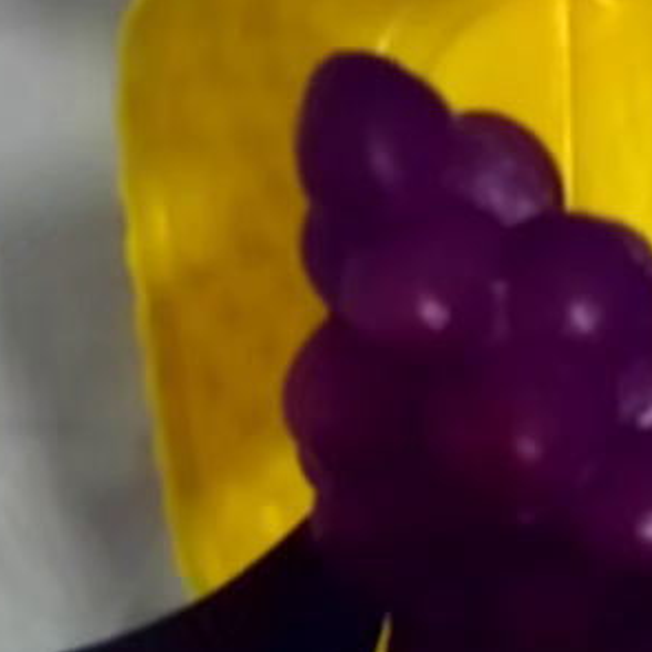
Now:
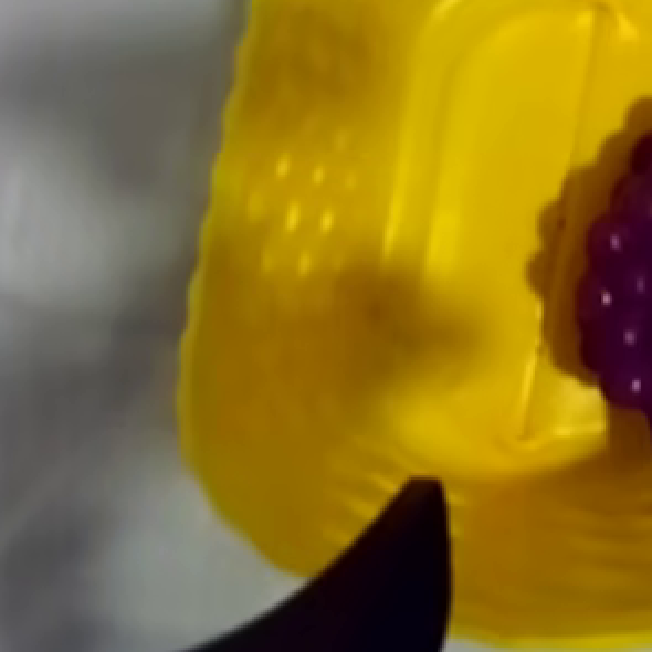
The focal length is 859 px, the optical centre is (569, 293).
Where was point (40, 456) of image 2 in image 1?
[112, 562]
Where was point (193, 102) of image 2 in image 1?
hidden
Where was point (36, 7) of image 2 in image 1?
out of view
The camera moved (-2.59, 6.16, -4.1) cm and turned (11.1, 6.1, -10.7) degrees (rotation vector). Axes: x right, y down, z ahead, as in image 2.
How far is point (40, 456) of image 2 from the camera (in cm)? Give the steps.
Same point in image 1: (112, 562)
Lens distortion: too large to triangulate
Depth by eye ≈ 31.2 cm
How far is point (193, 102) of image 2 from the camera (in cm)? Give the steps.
Same point in image 1: hidden, so can't triangulate
Depth by eye ≈ 30.7 cm
